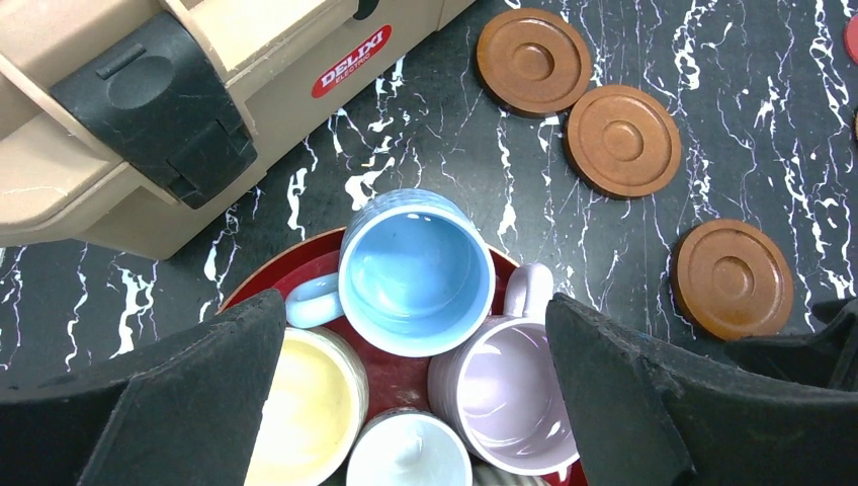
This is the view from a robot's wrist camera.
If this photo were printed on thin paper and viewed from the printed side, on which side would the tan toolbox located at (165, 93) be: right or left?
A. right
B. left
B
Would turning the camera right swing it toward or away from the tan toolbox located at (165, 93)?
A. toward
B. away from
B
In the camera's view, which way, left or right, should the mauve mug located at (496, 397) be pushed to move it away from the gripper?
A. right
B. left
A
